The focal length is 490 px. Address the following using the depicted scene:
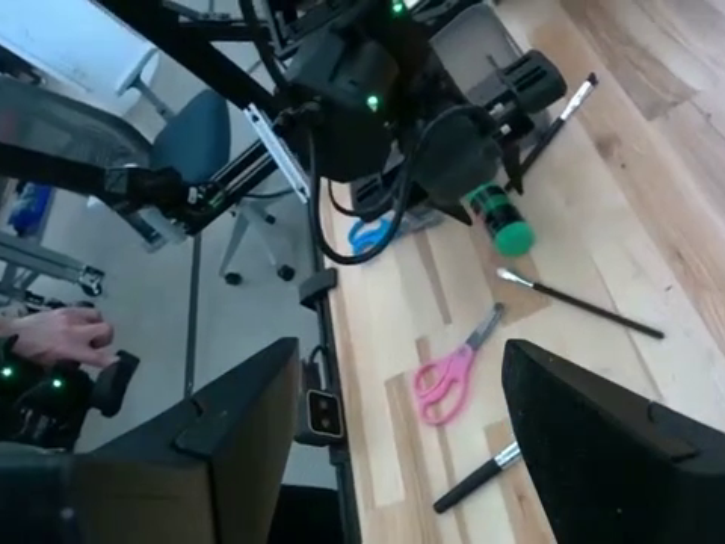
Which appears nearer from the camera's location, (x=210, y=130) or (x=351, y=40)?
(x=351, y=40)

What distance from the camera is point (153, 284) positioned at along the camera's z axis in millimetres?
2883

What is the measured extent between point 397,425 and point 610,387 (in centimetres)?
39.9

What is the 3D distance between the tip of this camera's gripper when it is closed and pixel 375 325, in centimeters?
41.8

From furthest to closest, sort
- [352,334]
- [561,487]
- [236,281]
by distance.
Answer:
[236,281] → [352,334] → [561,487]

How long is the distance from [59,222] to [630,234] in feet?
16.254

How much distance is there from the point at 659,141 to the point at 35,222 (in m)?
4.479

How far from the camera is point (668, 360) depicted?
0.342 meters

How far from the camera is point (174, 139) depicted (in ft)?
6.530

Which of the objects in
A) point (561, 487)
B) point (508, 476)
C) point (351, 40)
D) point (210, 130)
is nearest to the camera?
point (561, 487)

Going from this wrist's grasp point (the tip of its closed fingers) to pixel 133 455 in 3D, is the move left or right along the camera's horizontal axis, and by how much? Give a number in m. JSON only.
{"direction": "left", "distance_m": 0.037}

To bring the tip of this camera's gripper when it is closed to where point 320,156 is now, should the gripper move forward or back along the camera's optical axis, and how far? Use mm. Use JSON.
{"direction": "forward", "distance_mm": 197}

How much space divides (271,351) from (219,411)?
2.8 centimetres

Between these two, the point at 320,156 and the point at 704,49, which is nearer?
the point at 320,156

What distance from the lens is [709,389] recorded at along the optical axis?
12.66 inches

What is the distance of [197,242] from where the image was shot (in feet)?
8.904

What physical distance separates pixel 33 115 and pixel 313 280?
173.2 cm

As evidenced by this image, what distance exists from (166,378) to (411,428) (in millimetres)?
2221

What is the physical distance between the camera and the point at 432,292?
493 mm

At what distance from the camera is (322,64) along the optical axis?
0.911 ft

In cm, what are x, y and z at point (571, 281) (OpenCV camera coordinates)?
(17.3, 0.8, 40.7)

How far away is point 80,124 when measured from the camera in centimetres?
190.8

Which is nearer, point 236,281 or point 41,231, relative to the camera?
point 236,281

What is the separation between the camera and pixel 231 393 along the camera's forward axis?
77mm

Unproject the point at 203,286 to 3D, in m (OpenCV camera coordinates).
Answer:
(-0.814, 0.073, 2.500)

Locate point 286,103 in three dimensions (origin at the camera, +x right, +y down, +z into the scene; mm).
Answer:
(-44, -96, 280)

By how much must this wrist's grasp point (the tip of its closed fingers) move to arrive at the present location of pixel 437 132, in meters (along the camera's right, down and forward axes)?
(0.040, -0.111, 0.216)
